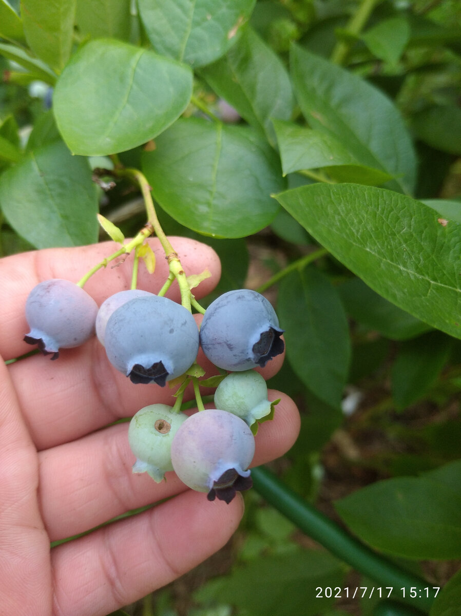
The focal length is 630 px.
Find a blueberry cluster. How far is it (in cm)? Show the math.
Position in the image: (166, 358)
Edge pixels: (46, 281), (253, 436)
Span in the image = √((253 - 46)² + (436 - 281)²) = 259 px
Actual span ≈ 5.2 cm
Distance from the camera = focal length × actual span / span in the image = 630 × 5.2 / 259 = 12.6 cm
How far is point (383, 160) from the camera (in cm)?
19.2
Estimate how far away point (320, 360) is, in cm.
19.5
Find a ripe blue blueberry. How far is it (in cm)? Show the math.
Position in the image: (213, 454)
Edge pixels: (199, 410), (229, 502)
Span in the image = √((229 - 199)² + (502 - 410)²) = 97 px
Actual span ≈ 1.9 cm
Distance from the camera = focal length × actual span / span in the image = 630 × 1.9 / 97 = 12.3 cm
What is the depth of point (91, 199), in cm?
16.9
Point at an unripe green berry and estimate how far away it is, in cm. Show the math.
Position in the image: (153, 438)
Edge pixels: (148, 474), (159, 404)
Span in the image = √((159 - 148)² + (474 - 404)²) = 71 px
Actual span ≈ 1.5 cm
Distance from the camera = focal length × actual span / span in the image = 630 × 1.5 / 71 = 13.3 cm
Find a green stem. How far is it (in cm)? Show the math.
Position in the image: (160, 235)
Edge pixels: (132, 169), (190, 311)
Span in the image = √((190 - 132)² + (311 - 169)²) = 153 px
Actual span ≈ 3.6 cm
Distance from the camera = focal length × actual span / span in the image = 630 × 3.6 / 153 = 14.8 cm
